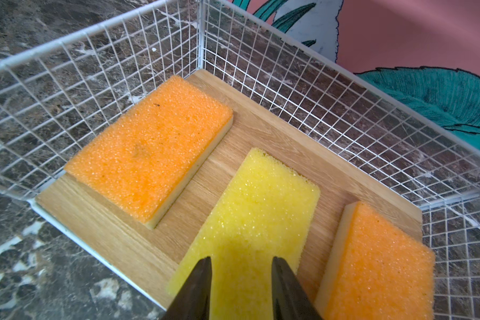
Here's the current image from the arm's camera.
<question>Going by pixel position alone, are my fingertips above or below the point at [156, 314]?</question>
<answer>In the photo, the fingertips are above the point at [156, 314].</answer>
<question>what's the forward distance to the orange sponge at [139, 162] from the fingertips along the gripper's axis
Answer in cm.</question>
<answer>Roughly 5.7 cm ahead of the tips.</answer>
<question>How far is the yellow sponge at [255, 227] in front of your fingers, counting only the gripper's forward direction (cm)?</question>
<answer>3.3 cm forward.</answer>
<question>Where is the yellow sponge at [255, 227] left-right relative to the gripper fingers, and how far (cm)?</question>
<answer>1.2 cm to the right.</answer>
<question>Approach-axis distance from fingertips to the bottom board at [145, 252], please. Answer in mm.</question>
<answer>The bottom board at [145, 252]: 25 mm.</answer>
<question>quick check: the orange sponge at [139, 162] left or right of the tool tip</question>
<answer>From what I can see, left.</answer>
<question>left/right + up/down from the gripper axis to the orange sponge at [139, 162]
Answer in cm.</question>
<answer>Move the gripper 7.1 cm to the left and 3.0 cm up.</answer>
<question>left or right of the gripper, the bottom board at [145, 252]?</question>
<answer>Left!</answer>
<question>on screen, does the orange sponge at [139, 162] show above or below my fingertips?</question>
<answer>In the image, the orange sponge at [139, 162] is above the fingertips.</answer>
